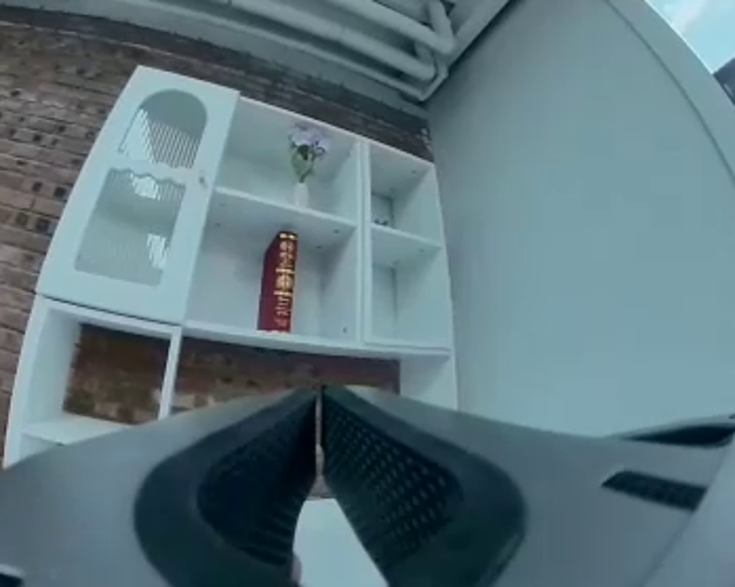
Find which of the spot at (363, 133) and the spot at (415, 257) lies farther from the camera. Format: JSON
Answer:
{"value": "spot at (363, 133)"}
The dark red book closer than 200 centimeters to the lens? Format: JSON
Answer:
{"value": true}
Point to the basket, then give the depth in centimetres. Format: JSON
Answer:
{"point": null, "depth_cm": null}
